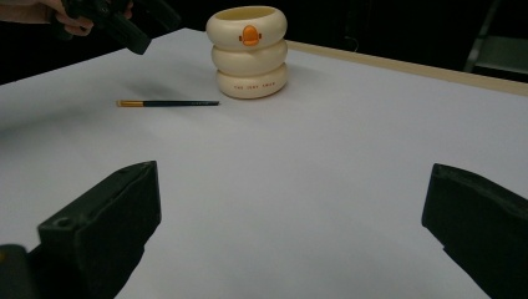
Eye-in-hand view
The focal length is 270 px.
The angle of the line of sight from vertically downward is 51°.
